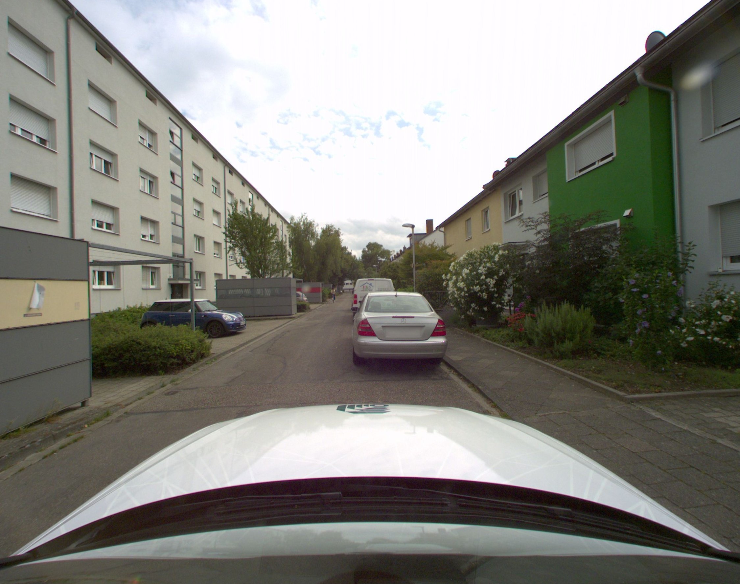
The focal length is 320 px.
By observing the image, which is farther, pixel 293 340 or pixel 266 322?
pixel 266 322

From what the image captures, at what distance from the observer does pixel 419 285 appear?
15266 millimetres

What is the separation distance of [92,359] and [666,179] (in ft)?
36.8

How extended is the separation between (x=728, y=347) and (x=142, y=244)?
22.7 meters

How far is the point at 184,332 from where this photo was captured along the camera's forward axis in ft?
21.8

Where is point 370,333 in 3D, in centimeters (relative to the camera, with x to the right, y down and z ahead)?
(-1, 70, 558)

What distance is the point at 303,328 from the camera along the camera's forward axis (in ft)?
40.8

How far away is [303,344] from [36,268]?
5.81 m

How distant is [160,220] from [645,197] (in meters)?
23.0

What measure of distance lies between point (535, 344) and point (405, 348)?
2652mm

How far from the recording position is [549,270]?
7.77m

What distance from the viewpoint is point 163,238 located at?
19802 mm

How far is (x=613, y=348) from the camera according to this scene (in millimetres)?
5915

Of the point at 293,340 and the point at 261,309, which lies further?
the point at 261,309

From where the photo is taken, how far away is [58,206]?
41.1 feet

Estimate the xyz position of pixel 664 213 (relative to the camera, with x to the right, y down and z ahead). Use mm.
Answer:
(6326, -1678, 7088)

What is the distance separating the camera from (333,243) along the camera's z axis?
48.1m

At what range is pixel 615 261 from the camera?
6440 mm

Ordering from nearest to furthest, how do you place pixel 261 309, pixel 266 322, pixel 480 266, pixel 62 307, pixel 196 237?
pixel 62 307 → pixel 480 266 → pixel 266 322 → pixel 261 309 → pixel 196 237

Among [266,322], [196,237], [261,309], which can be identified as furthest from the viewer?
[196,237]

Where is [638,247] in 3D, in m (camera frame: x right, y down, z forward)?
(6.04, -1.01, 7.42)

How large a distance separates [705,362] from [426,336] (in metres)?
4.24

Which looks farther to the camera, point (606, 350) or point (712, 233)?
point (712, 233)
